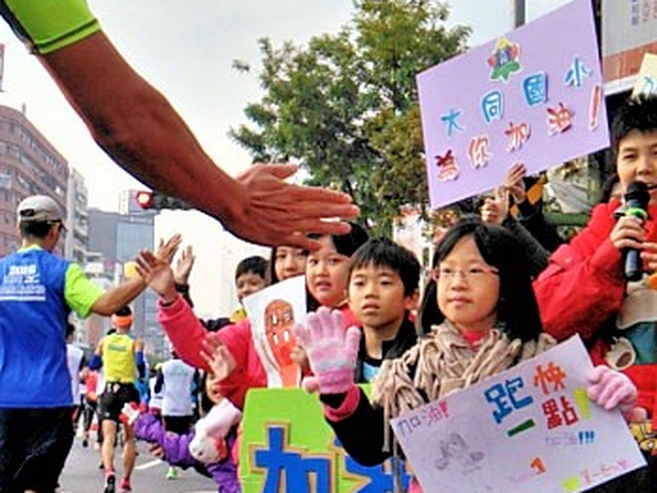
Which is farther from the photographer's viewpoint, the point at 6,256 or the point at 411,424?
the point at 6,256

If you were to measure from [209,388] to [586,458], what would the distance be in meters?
1.88

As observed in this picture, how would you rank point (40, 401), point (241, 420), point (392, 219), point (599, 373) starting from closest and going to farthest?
1. point (599, 373)
2. point (241, 420)
3. point (40, 401)
4. point (392, 219)

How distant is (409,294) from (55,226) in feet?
11.4

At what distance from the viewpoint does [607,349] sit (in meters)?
4.40

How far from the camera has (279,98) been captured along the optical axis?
114 ft

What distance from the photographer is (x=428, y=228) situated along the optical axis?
65.6 feet

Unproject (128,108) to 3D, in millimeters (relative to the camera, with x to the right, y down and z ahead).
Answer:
(-259, -180, 2010)

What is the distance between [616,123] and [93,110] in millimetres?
2808

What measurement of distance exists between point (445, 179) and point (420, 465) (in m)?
1.58

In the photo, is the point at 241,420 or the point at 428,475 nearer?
the point at 428,475

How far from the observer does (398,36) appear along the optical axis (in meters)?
30.0

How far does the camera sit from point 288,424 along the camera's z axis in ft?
16.5

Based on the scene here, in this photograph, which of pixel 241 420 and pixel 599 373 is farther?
pixel 241 420

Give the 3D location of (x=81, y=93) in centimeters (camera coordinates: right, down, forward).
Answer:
(-32, -20, 199)

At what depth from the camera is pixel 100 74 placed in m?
1.99

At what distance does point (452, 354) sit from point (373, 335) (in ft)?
2.06

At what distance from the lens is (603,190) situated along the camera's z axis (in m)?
5.67

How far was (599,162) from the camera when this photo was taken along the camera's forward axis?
37.3 feet

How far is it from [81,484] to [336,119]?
19.0m

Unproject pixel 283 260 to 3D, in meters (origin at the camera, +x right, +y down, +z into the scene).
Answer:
(-0.18, 0.06, 6.26)

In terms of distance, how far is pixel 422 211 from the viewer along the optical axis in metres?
23.4

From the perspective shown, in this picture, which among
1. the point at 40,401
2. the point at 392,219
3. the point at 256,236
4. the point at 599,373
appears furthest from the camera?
the point at 392,219
